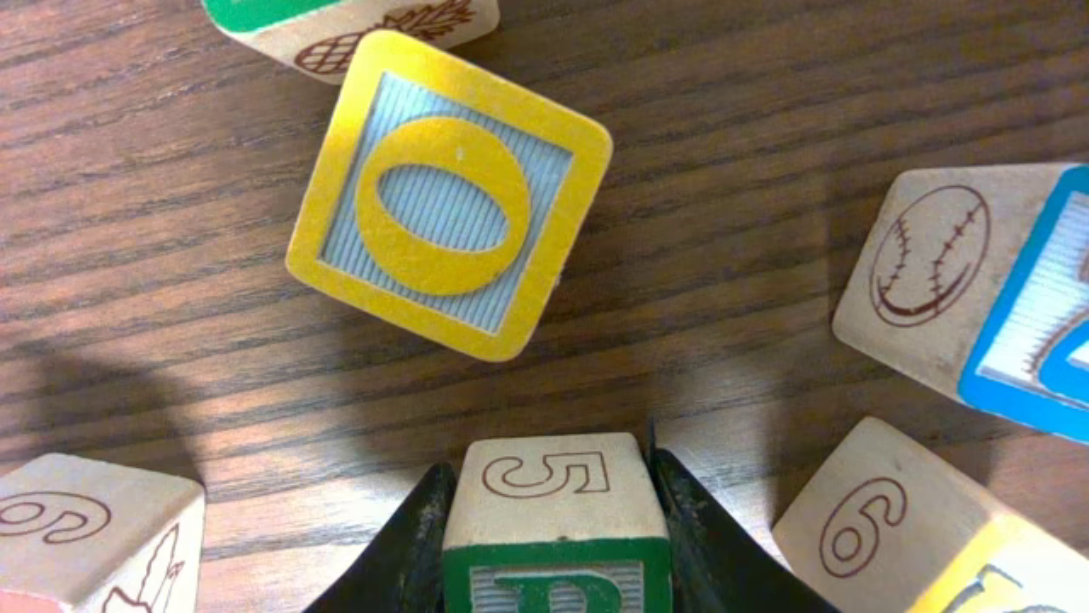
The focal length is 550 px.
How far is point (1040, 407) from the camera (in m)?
0.066
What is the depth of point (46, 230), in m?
0.092
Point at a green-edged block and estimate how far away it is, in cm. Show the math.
Pixel: (603, 576)
Edge pixels: (444, 575), (669, 575)
Size in pixels = 669 − 444 = 225 px
Real size ≈ 2.9 cm
Distance from the camera = focal length × real size ÷ size in pixels = 550 × 2.9 ÷ 225 = 7.1 cm
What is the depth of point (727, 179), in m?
0.091
